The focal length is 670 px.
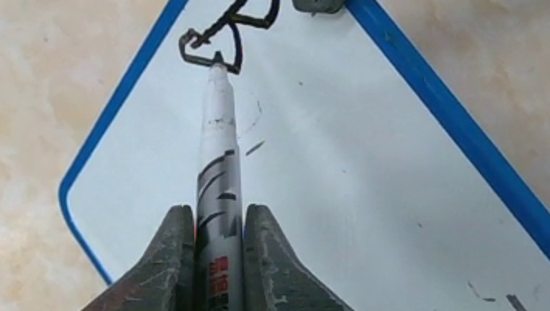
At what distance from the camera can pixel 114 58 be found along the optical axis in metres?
0.353

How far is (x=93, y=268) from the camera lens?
34.6 centimetres

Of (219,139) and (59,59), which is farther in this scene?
(59,59)

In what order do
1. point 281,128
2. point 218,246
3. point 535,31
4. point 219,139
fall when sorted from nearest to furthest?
point 218,246, point 219,139, point 281,128, point 535,31

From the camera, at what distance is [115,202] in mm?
283

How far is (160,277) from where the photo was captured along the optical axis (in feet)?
0.321

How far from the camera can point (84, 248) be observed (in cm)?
32.2

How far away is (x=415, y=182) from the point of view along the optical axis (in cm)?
17.6

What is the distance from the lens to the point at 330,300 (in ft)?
0.304

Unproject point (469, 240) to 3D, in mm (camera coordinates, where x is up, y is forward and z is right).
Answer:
(-21, 172, 49)

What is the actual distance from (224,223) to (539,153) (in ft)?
0.828

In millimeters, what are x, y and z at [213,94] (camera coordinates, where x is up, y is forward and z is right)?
(16, 170, -16)

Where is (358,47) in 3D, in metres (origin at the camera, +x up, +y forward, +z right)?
(0.028, 0.173, 0.021)

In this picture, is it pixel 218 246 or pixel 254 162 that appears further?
pixel 254 162

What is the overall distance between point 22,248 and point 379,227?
23.0 centimetres

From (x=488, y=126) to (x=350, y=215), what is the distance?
175mm

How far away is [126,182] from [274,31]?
0.109 meters

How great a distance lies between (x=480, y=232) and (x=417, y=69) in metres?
0.044

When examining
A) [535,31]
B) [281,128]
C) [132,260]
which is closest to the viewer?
[281,128]

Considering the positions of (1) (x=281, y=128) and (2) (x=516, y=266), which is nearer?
(2) (x=516, y=266)

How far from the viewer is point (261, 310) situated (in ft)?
0.293

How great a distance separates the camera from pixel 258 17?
0.194 metres

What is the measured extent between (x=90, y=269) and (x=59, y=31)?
0.128 metres
